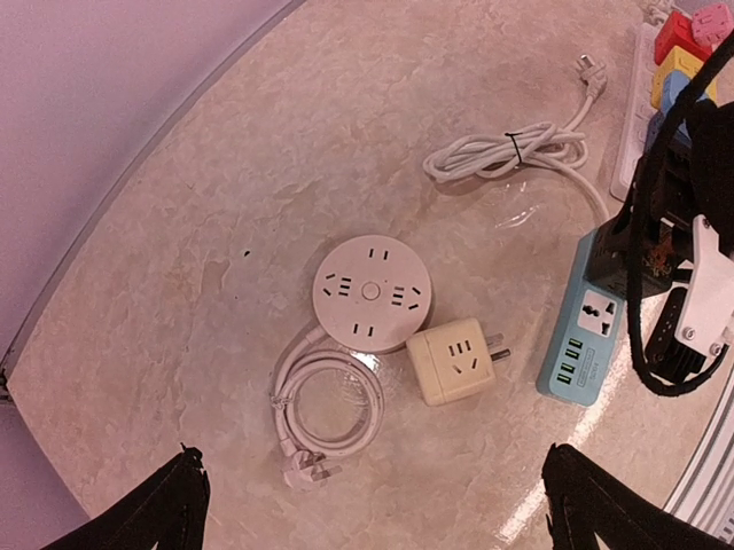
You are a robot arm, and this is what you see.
1. Told to pick the object farther left in the photo, which should the robot choose: the teal power strip seen at (577, 361) or the beige cube adapter seen at (450, 354)?
A) the teal power strip
B) the beige cube adapter
B)
2. If I nudge the teal power strip seen at (577, 361) away from the beige cube adapter seen at (450, 354), which way does it travel in the photo, right or left?
A) left
B) right
B)
